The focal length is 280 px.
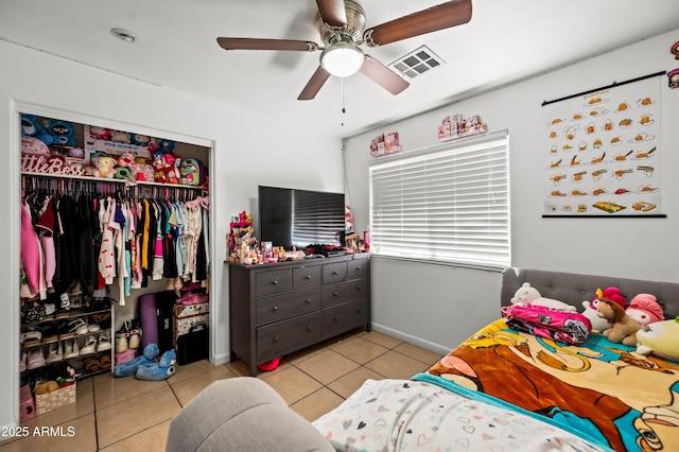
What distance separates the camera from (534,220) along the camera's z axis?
7.31 ft

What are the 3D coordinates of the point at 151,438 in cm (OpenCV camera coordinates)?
(-116, 131, 171)

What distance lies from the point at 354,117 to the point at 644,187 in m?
2.36

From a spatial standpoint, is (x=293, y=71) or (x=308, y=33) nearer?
(x=308, y=33)

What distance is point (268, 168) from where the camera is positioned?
2998 millimetres

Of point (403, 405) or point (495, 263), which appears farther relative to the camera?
point (495, 263)

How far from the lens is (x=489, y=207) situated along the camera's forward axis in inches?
98.4

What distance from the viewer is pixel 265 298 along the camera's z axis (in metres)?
2.44

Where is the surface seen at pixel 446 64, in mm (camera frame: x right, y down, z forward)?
(779, -1182, 2020)

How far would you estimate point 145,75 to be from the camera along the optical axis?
2.15m

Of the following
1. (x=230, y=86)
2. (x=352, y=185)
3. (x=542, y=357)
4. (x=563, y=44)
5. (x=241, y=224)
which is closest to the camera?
(x=542, y=357)

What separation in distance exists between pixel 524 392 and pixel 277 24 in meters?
2.20

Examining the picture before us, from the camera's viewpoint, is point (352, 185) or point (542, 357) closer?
point (542, 357)

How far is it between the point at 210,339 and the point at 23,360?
126cm

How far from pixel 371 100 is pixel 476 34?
1.04m

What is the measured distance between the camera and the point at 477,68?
2.08 meters

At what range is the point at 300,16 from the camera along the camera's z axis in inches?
60.3

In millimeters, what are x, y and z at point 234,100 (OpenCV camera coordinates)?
(-980, -1179, 2592)

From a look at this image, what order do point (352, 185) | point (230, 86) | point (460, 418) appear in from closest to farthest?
point (460, 418), point (230, 86), point (352, 185)

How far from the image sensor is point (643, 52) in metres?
1.77

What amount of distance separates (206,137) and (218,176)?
0.37 m

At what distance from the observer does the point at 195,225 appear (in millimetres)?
2682

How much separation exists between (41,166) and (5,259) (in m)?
0.82
